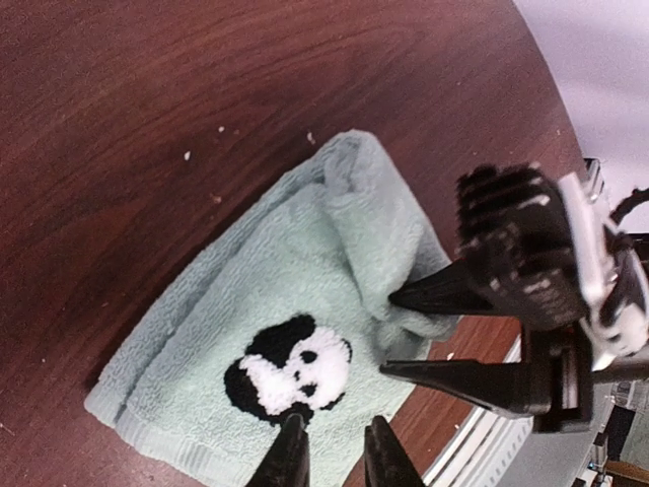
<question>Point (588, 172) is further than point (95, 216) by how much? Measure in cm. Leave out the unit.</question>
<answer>30.2</answer>
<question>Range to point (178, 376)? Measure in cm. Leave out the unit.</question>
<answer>13.1</answer>
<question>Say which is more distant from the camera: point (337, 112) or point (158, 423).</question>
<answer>point (337, 112)</answer>
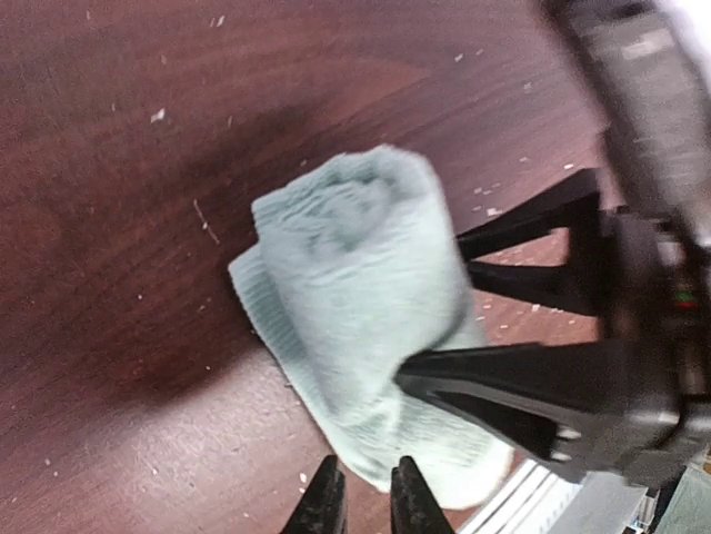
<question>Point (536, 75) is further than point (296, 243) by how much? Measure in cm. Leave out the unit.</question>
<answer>11.3</answer>
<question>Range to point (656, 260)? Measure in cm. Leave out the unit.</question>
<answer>8.7</answer>
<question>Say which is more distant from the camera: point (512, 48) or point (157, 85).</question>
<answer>point (512, 48)</answer>
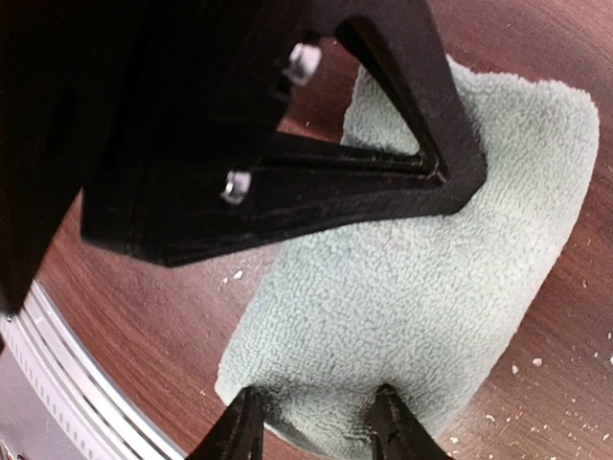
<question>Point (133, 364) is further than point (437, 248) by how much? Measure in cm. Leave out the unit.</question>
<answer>7.8</answer>
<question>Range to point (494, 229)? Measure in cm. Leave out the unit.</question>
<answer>7.7</answer>
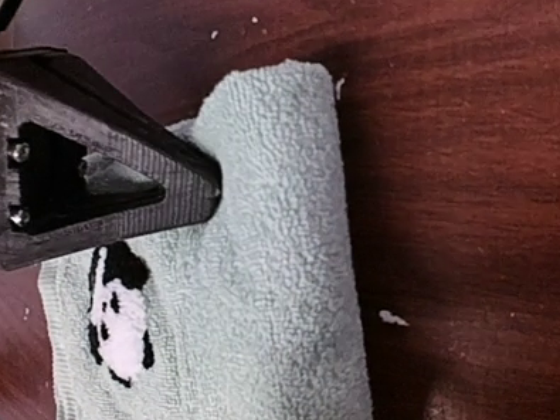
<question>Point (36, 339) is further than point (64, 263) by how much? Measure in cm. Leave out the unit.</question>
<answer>7.0</answer>
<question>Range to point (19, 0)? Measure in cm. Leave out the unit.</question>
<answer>13.5</answer>
